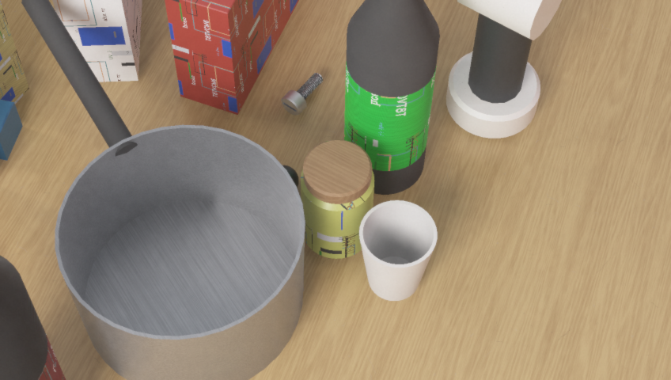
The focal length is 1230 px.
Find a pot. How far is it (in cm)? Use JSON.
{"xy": [176, 241], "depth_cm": 110.4}
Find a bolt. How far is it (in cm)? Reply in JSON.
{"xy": [298, 97], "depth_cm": 116.9}
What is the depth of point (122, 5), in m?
1.112
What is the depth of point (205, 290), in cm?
107.7
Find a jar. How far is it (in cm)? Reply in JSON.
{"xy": [335, 197], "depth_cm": 101.1}
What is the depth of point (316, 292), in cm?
108.1
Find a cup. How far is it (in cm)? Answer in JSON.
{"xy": [396, 244], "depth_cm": 108.3}
